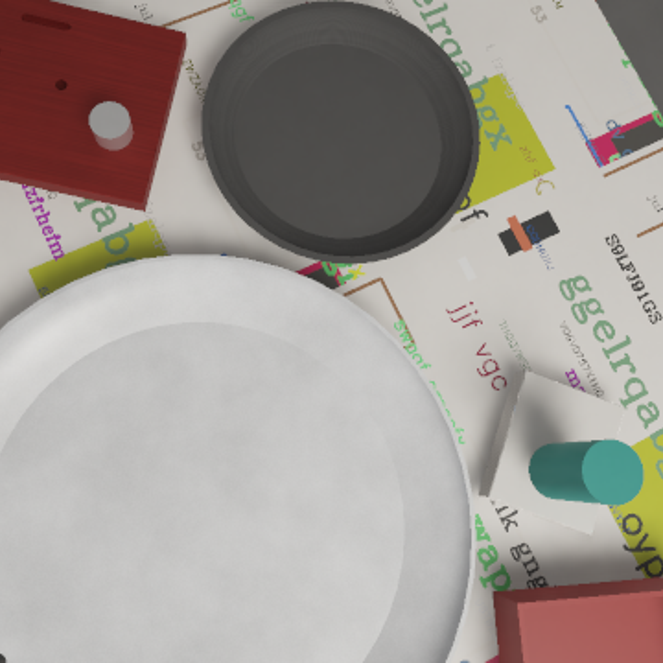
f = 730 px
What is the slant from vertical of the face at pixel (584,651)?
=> ~90 deg
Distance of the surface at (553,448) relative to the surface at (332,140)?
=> ~7.4 inches
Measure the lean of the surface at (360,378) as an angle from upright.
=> ~68 deg
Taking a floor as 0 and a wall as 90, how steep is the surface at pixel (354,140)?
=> ~0 deg
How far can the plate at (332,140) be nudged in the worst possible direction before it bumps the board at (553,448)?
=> ~3.1 inches
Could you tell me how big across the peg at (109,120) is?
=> ~0.7 inches
